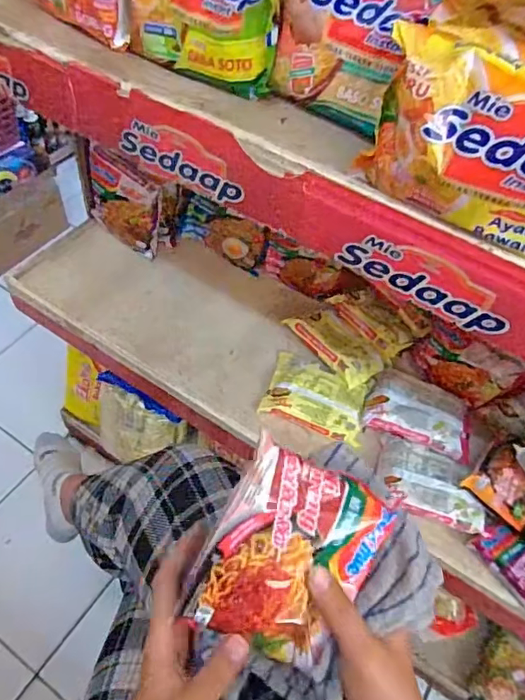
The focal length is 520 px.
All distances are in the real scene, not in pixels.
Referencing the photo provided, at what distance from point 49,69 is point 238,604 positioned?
1.427ft

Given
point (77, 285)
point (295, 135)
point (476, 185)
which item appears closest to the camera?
point (476, 185)

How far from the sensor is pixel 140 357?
0.749 meters

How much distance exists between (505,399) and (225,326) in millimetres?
400

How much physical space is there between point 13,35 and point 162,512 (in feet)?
1.408

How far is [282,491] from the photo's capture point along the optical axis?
0.314m

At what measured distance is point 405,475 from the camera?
64.3 cm

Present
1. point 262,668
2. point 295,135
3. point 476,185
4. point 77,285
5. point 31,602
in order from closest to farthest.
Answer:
1. point 476,185
2. point 262,668
3. point 295,135
4. point 77,285
5. point 31,602

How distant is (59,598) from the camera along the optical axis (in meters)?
1.001

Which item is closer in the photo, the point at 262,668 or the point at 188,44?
the point at 262,668

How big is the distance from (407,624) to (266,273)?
0.616m

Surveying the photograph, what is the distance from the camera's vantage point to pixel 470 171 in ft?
0.958

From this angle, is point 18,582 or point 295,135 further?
point 18,582

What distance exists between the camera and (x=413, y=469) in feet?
2.130

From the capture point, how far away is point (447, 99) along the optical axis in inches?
11.17

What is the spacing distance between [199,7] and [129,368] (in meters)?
0.475

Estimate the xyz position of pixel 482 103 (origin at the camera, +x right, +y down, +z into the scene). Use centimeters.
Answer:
(11.1, -12.5, 27.7)

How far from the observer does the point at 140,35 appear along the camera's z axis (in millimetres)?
425

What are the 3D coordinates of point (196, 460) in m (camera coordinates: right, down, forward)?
(-0.065, 0.107, 0.497)

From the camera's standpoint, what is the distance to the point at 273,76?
40.8cm

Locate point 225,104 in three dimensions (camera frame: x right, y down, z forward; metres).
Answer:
(-0.029, -0.190, 0.410)

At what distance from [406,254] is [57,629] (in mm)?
991

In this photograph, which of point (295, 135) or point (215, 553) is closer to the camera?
point (215, 553)
